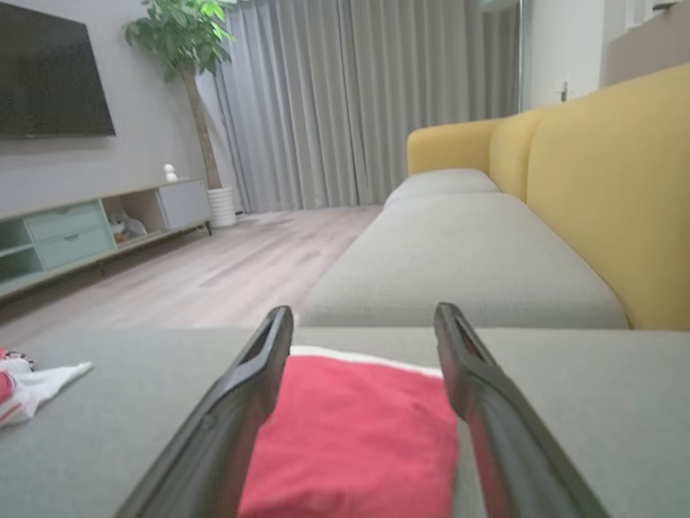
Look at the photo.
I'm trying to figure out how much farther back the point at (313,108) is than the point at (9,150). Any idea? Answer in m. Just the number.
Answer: 1.62
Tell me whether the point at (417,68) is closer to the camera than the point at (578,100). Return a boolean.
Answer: false
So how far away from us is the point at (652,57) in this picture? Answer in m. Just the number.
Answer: 1.07
